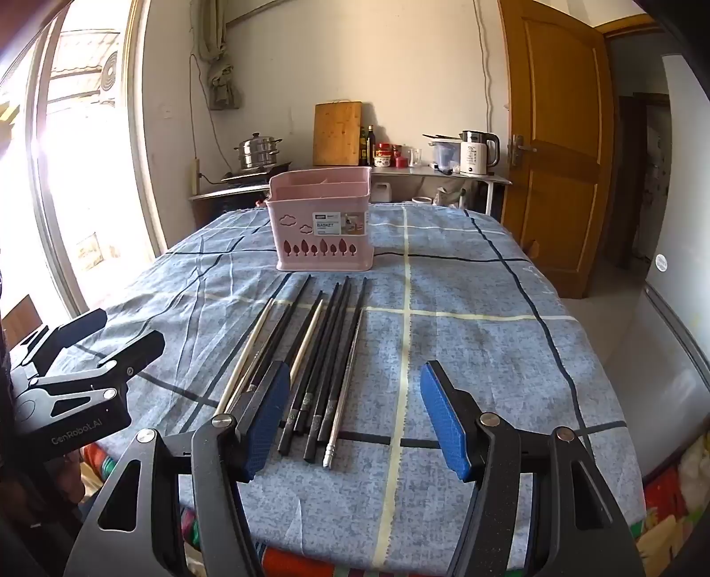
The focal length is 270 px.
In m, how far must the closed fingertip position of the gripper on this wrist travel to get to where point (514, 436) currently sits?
0.081

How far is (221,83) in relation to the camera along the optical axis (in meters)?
1.297

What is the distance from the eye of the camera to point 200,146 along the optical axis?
4.539ft

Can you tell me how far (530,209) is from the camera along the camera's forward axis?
1.259 metres

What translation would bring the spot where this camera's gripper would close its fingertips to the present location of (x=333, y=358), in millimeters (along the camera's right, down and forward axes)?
(-19, 19, 118)

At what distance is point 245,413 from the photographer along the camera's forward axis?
7.8 centimetres

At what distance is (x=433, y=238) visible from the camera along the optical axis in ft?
1.596

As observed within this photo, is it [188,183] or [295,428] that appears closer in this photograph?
[295,428]

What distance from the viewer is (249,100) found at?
1.471 m

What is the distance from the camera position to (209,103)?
4.371 ft

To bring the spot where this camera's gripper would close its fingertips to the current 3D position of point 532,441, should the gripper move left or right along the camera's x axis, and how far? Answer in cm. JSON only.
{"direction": "right", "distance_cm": 5.6}

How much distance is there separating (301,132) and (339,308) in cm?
173.4

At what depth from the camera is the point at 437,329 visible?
27.5 centimetres

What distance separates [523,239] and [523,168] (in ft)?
1.403

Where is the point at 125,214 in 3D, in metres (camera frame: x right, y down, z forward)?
(-1.435, -0.527, 1.216)

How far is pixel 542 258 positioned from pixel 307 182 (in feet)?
5.215

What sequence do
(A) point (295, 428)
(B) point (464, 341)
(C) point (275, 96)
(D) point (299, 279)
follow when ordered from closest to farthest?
1. (A) point (295, 428)
2. (B) point (464, 341)
3. (D) point (299, 279)
4. (C) point (275, 96)

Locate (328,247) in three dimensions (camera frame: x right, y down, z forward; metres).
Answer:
(-0.036, -0.073, 0.388)

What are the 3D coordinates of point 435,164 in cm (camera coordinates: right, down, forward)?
(48.4, -77.9, 141.3)

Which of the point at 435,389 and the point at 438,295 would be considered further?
the point at 438,295

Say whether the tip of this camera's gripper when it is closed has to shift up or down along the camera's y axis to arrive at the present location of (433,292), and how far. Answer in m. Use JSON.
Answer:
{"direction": "up", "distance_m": 0.044}

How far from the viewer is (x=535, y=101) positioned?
912 mm

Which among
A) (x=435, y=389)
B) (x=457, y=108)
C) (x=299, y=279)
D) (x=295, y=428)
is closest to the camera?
(x=435, y=389)

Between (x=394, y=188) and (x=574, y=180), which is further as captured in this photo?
(x=394, y=188)

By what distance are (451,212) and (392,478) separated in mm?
617

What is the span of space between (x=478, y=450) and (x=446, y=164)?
1.605 m

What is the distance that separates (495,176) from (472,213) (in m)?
0.838
